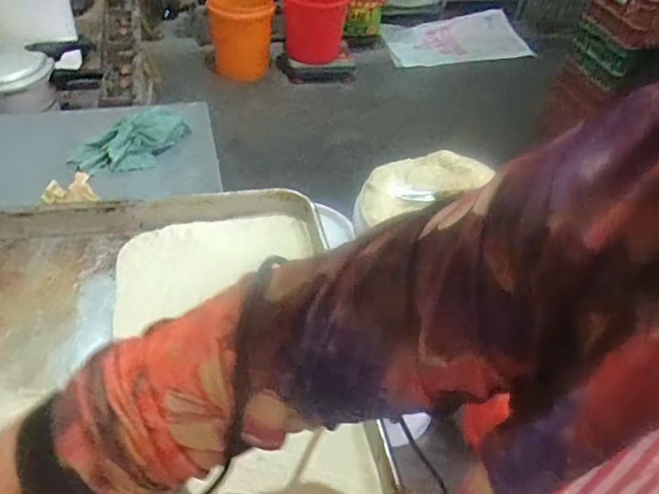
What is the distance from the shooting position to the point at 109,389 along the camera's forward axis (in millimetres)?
274

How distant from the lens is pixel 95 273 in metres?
0.53

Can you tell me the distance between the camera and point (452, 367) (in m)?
0.24

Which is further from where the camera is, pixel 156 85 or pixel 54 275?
pixel 156 85

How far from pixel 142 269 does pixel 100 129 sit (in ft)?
1.46

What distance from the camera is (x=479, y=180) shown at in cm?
102.7

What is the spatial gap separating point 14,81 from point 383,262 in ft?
5.04

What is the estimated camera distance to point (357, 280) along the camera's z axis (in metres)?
0.26

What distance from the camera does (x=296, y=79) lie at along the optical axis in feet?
8.59

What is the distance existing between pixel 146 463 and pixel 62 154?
762mm

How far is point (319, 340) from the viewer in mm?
259

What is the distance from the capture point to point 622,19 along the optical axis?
1.829ft

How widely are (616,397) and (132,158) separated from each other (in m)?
0.80

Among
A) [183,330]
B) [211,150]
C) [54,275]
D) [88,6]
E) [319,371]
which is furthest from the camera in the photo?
[88,6]

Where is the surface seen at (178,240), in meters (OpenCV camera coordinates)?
(-0.157, -0.006, 0.559)

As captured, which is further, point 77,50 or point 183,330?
point 77,50

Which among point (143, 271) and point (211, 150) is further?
point (211, 150)

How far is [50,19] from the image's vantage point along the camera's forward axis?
159.3 centimetres

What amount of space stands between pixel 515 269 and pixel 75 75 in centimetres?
160.4

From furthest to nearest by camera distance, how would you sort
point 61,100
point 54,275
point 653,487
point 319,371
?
point 61,100, point 54,275, point 319,371, point 653,487

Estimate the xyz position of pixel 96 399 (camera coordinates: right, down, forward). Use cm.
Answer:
(-11.7, 7.7, 27.1)

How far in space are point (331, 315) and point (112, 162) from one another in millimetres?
688

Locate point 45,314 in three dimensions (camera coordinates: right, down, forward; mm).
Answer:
(-256, 61, 485)
